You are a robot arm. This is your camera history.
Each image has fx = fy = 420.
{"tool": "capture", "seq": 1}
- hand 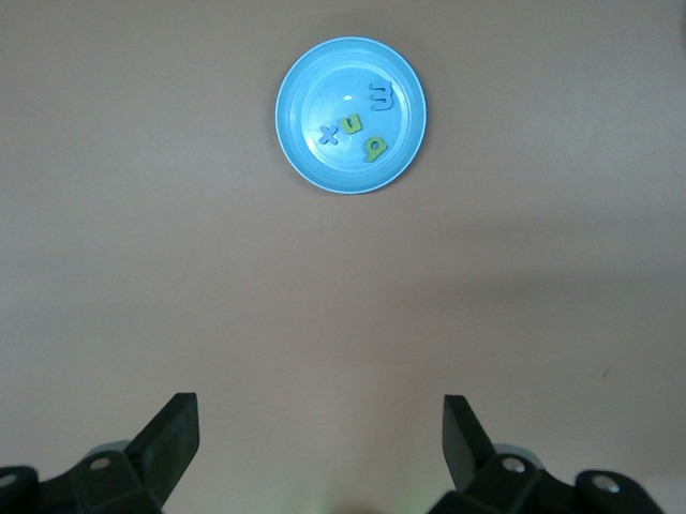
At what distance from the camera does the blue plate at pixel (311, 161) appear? ~573mm
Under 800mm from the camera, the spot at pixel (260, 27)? yep
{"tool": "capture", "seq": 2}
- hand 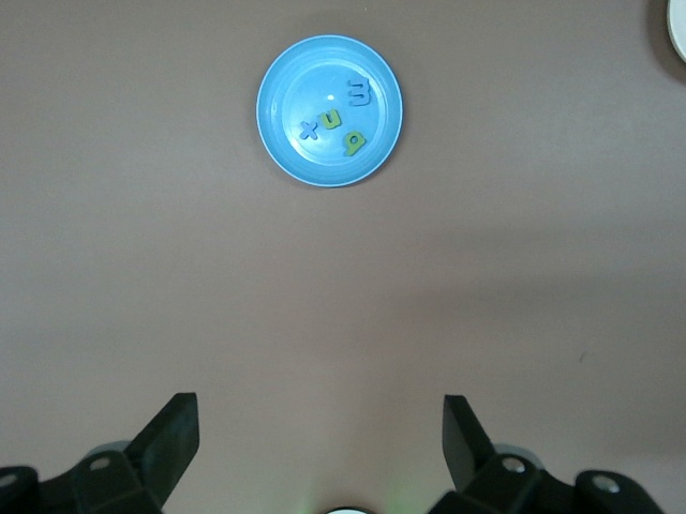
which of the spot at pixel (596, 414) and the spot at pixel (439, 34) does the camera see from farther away the spot at pixel (596, 414)
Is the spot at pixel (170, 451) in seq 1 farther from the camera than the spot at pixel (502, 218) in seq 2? nope
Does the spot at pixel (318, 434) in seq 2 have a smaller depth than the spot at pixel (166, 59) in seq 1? nope
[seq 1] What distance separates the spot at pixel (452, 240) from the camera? ~592mm
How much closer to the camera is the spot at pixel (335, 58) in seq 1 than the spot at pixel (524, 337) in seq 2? 88mm
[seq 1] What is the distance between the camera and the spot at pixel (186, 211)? ~608mm
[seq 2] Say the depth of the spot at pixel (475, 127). ~584mm
